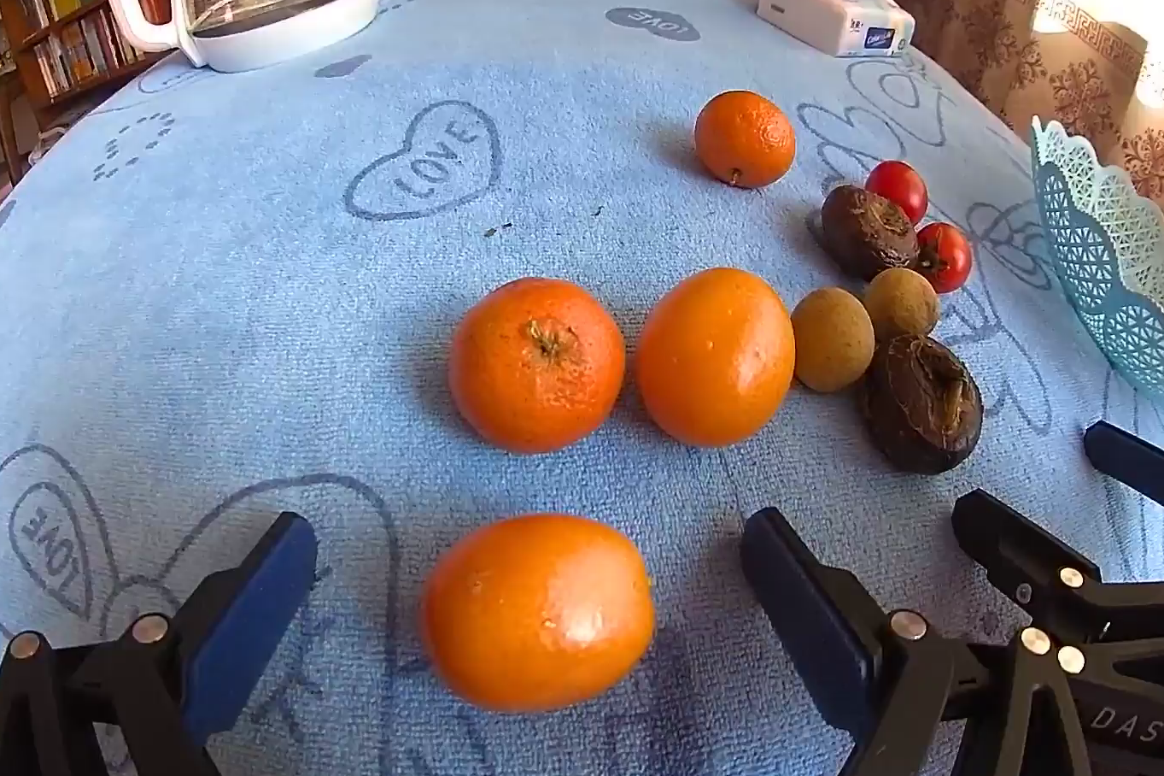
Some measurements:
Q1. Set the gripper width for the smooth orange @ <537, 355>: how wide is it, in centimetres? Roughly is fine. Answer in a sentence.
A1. The smooth orange @ <537, 355> measures 4 cm across.

